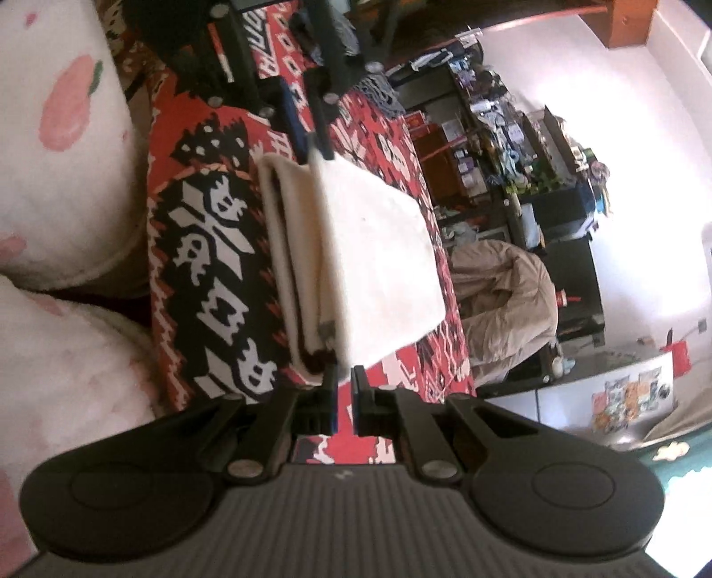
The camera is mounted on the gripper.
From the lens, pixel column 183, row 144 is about 13.7 centimetres away.
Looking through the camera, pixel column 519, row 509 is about 3.9 centimetres away.
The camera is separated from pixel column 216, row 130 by 15.2 centimetres.
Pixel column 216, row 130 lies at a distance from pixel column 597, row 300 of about 219.7 centimetres.
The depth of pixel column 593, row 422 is 117.1 centimetres.
